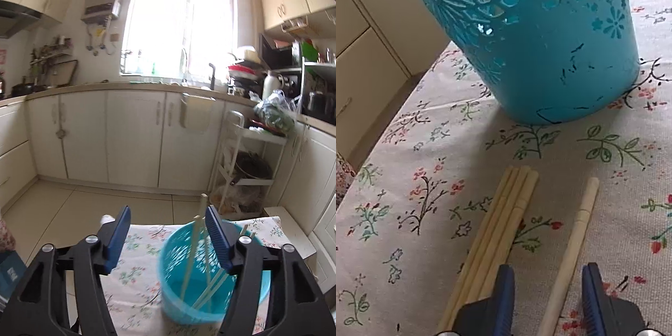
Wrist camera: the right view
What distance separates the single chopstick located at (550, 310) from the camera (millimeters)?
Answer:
about 123 mm
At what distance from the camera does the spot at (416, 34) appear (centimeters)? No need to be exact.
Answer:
about 140 cm
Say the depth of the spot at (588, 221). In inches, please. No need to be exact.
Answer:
about 6 in
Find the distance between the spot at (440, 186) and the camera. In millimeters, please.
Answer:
about 216 mm
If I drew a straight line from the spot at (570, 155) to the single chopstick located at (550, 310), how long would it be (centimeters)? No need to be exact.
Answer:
about 9 cm
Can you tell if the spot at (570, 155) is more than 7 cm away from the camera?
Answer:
yep
